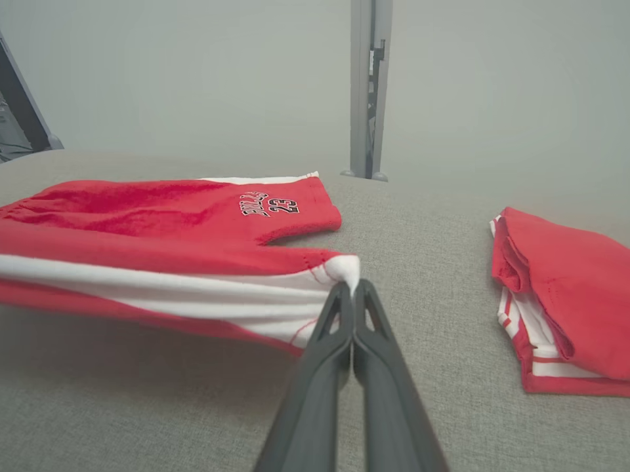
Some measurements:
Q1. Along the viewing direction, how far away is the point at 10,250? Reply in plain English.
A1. The z-distance from the camera to the point at 10,250 is 0.129 m.

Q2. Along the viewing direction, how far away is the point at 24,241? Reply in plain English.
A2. The z-distance from the camera to the point at 24,241 is 0.129 m.

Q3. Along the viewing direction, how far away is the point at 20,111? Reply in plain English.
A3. The z-distance from the camera to the point at 20,111 is 1.451 m.

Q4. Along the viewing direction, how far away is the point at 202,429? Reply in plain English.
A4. The z-distance from the camera to the point at 202,429 is 0.183 m.

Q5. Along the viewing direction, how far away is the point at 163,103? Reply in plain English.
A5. The z-distance from the camera to the point at 163,103 is 0.868 m.

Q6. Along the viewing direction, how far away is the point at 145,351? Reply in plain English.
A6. The z-distance from the camera to the point at 145,351 is 0.225 m.

